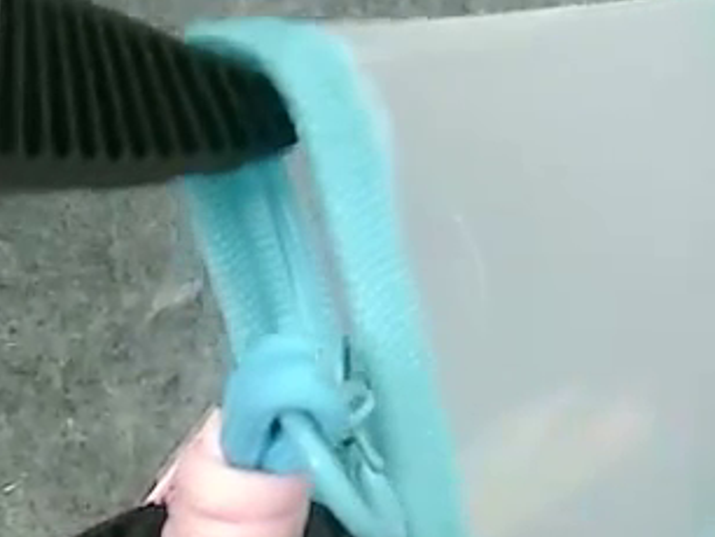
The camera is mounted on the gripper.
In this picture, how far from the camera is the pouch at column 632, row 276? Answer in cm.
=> approx. 27.5 cm
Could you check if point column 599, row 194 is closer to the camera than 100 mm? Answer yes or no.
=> no
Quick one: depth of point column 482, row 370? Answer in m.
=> approx. 0.254 m
